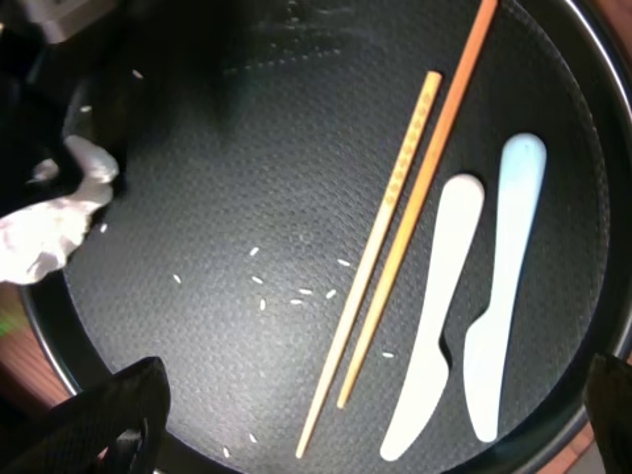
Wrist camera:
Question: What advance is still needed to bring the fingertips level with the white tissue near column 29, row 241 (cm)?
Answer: That'd be 14.3 centimetres.

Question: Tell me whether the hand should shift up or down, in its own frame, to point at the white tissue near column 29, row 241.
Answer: For pointing at the white tissue near column 29, row 241, the required vertical shift in the gripper frame is down.

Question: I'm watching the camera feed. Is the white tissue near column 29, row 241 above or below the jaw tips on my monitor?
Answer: The white tissue near column 29, row 241 appears above the jaw tips in the camera image.

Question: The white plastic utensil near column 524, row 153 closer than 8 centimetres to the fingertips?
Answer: Nope.

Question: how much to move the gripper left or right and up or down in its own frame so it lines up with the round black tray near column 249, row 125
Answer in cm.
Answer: Move the gripper 7.3 centimetres to the left and 2.7 centimetres up.

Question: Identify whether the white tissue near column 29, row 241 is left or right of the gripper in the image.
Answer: Left!

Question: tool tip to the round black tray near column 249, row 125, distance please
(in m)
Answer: approx 0.190 metres

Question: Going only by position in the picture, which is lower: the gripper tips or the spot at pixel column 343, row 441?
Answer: The spot at pixel column 343, row 441 is lower in the picture.

